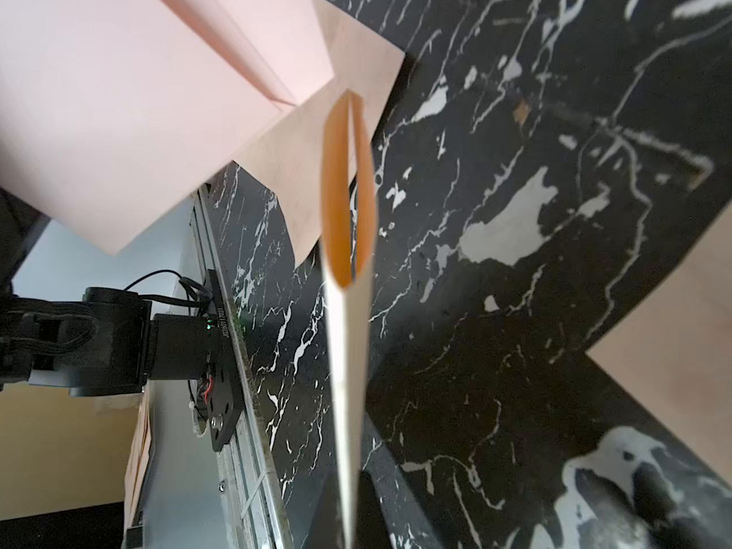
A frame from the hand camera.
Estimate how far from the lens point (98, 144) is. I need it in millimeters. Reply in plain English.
Point (98, 144) sits 123 mm from the camera.

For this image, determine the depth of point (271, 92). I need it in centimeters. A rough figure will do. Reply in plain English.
The estimated depth of point (271, 92) from the camera is 12 cm.

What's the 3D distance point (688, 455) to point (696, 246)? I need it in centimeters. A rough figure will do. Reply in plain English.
The distance of point (688, 455) from point (696, 246) is about 5 cm.

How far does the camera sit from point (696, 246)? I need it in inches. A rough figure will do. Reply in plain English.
From where the picture was taken, point (696, 246) is about 4 in away.

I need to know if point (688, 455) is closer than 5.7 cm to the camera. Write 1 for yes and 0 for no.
0

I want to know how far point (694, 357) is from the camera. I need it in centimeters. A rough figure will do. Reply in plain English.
Looking through the camera, point (694, 357) is about 9 cm away.

